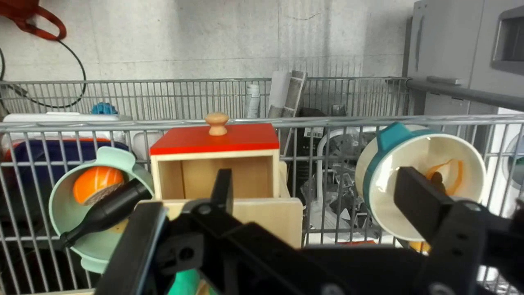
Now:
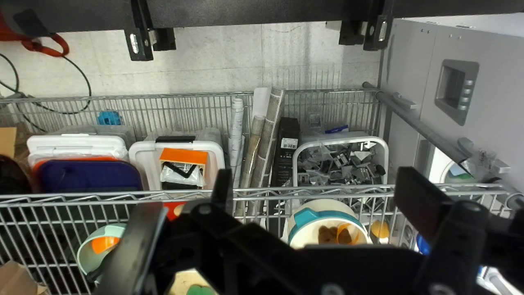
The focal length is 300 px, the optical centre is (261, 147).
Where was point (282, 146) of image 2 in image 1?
[306, 134]
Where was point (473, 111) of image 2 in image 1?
out of view
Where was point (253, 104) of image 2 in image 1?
[270, 91]
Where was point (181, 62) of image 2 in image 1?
[190, 50]
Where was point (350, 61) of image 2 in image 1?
[372, 53]
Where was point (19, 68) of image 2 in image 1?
[6, 53]
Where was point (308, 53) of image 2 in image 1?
[327, 44]
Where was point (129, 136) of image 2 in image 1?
hidden
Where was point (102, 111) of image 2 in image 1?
[97, 102]
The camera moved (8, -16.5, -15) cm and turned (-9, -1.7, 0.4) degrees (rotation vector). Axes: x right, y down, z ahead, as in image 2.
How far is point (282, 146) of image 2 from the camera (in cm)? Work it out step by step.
In image 1: (306, 134)
Lens distortion: small
With the camera's turn undone = (306, 134) rotated by (9, 1.7, -0.4) degrees = (316, 86)
Parallax in y = 86 - 146 = -60 px
Pixels from centre = 86 - 147 = -61 px
Depth = (focal length × move down - pixels from centre × move ahead) / parallax = (300 × (-16.5) - (-61) × (-15)) / (-60) = (-4950 - 915) / (-60) = -5865 / (-60) = 97.8 cm
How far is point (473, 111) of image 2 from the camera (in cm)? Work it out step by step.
In image 1: out of view, so can't triangulate
Depth ≈ 60.2 cm
